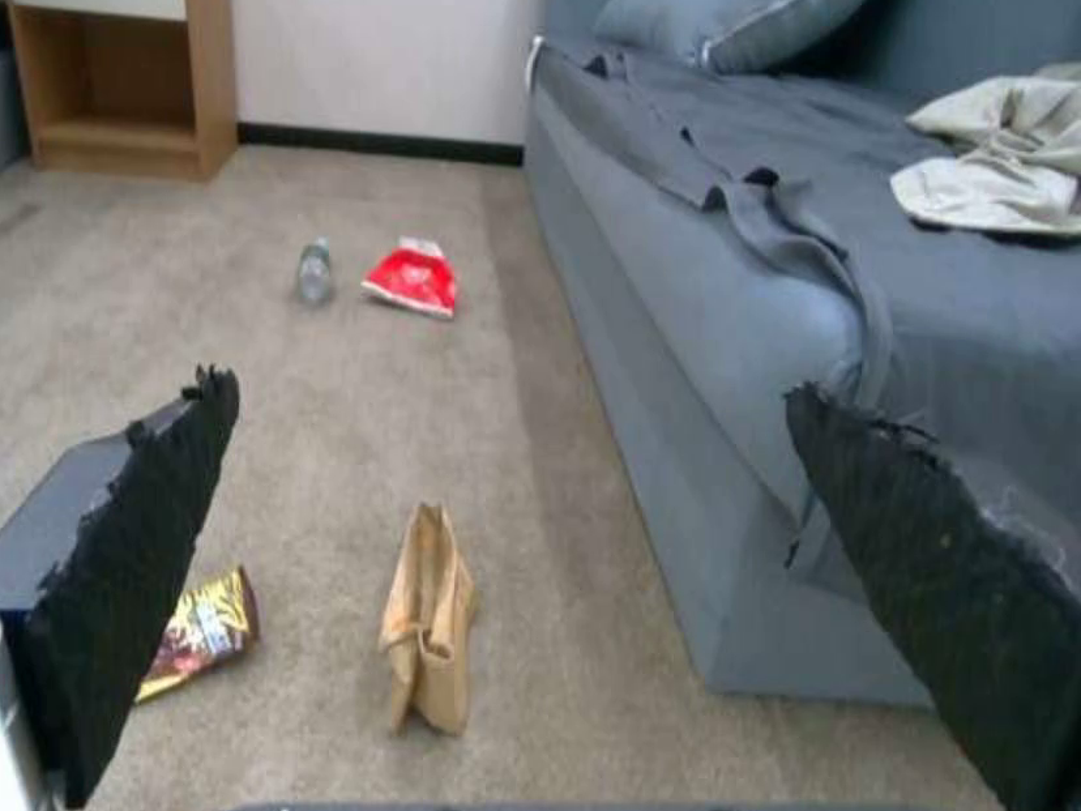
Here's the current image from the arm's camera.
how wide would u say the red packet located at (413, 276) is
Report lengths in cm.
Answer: Something like 14.3 cm.
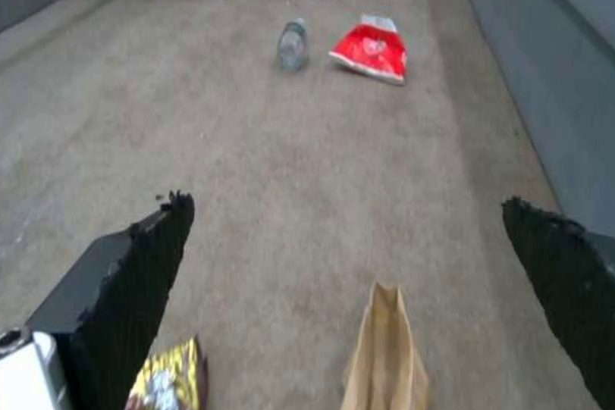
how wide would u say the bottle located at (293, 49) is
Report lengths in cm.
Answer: Something like 6.2 cm.
